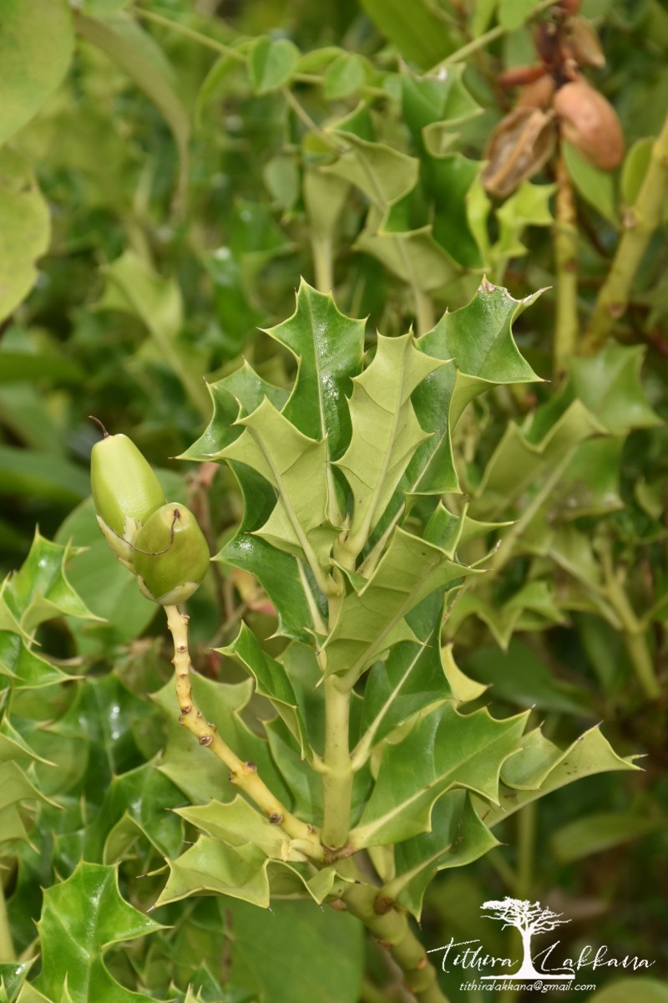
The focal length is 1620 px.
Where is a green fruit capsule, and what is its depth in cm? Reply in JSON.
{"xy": [122, 492], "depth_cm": 29.9}
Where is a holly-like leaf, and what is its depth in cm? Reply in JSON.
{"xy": [463, 377], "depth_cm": 29.7}
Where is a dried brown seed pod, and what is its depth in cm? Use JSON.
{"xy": [518, 150], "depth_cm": 41.6}
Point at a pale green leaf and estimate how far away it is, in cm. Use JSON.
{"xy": [383, 428], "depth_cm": 30.1}
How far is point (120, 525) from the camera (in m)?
0.300
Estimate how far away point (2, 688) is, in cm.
34.3
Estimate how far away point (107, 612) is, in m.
0.422
